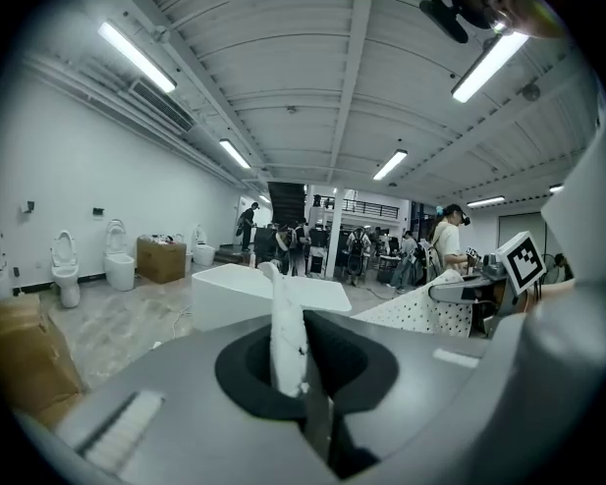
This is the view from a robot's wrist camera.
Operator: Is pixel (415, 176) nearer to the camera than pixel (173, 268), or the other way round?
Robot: pixel (173, 268)
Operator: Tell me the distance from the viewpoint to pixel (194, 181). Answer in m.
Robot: 3.14
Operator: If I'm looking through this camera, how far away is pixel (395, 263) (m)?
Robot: 4.17
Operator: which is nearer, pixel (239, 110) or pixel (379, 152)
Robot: pixel (239, 110)
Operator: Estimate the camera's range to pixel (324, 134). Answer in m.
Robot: 2.30
